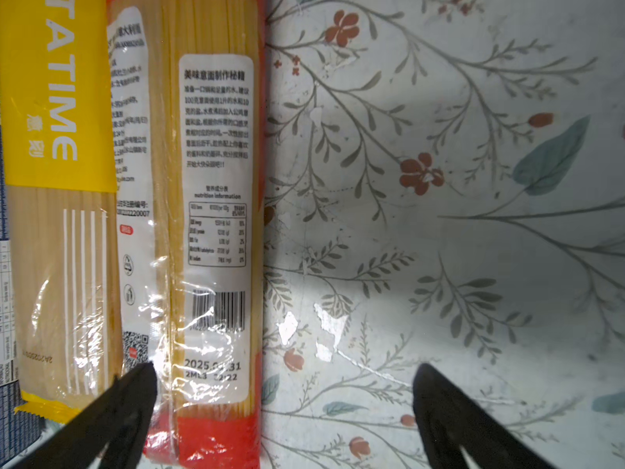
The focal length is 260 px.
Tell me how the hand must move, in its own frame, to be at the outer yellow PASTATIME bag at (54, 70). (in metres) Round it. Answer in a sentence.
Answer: Head 0.12 meters left, 0.10 meters up and 0.10 meters forward.
